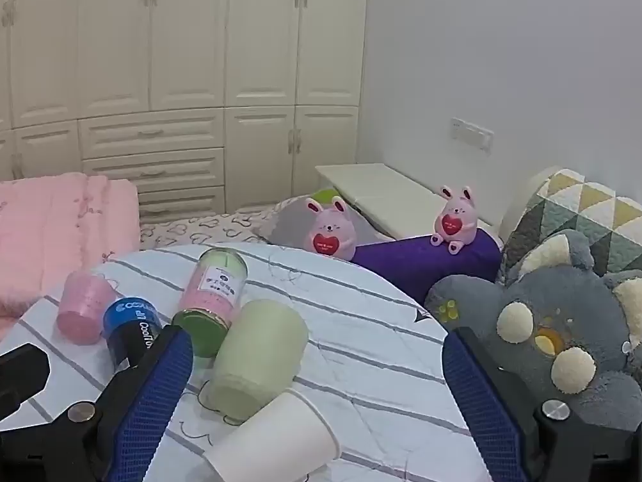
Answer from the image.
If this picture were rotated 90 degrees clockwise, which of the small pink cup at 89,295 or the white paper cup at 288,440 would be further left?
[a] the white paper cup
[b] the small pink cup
[a]
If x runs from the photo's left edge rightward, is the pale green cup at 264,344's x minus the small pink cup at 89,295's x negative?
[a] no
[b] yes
[a]
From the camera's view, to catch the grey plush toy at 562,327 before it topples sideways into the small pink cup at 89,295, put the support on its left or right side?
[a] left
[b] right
[a]
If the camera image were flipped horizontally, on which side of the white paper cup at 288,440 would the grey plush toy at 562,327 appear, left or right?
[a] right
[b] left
[b]
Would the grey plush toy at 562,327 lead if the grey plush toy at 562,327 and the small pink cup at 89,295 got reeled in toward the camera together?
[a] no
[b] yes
[a]
